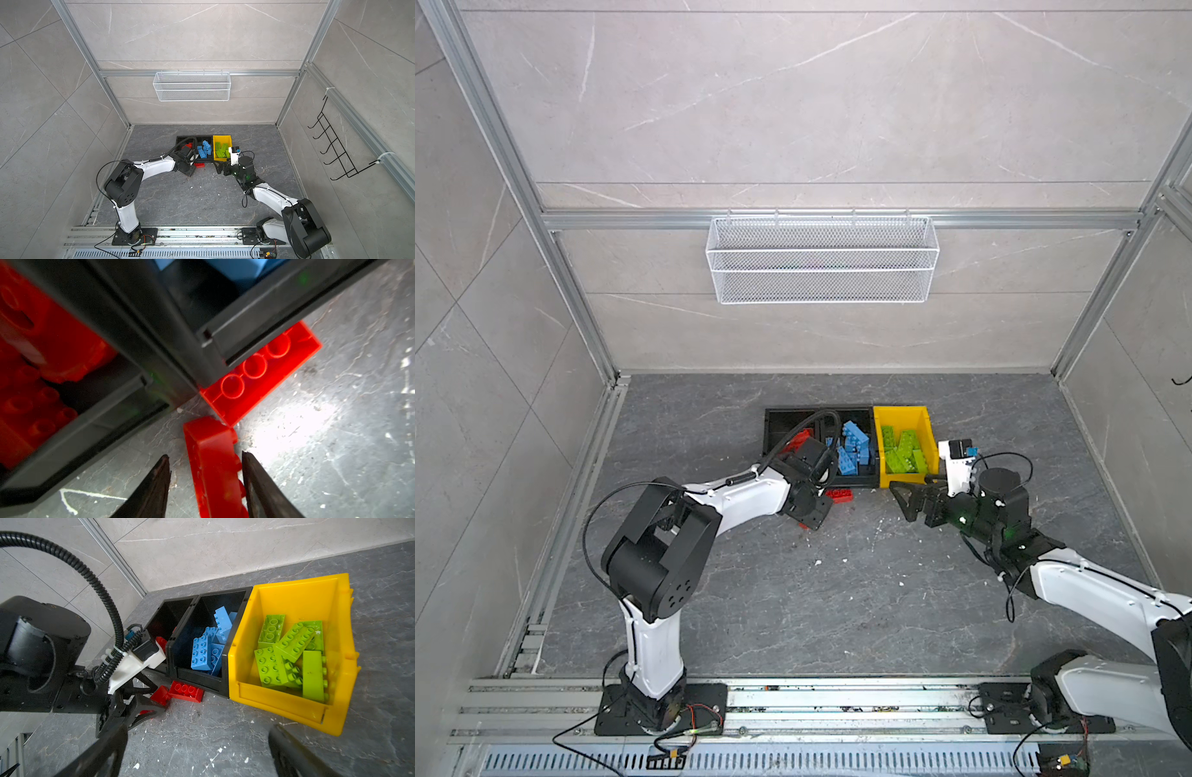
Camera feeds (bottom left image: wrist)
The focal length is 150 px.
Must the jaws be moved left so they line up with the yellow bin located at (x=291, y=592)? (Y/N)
N

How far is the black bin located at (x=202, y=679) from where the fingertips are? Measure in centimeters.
About 14.3cm

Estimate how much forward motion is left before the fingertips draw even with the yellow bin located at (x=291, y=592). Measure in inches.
About 7.0in

